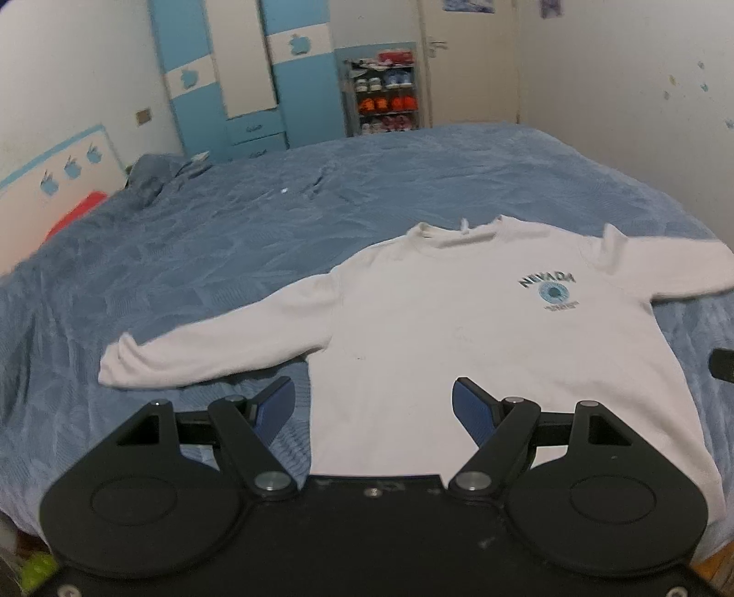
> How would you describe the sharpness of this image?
The image is somewhat soft and grainy, although the main objects remain recognisable.
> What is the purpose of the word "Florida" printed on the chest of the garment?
The word printed on the garment is "NEVADA", not "Florida".
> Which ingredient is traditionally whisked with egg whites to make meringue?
Sugar
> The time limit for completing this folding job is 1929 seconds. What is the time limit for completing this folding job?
The time limit for this folding job is 1929 seconds.
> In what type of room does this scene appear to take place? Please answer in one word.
Bedroom
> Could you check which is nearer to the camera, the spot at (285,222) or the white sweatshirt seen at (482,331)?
The white sweatshirt seen at (482,331) is nearer the lens.
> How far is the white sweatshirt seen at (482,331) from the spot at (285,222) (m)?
They're about 0.574 m apart.
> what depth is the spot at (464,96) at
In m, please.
That's 2.501 m.
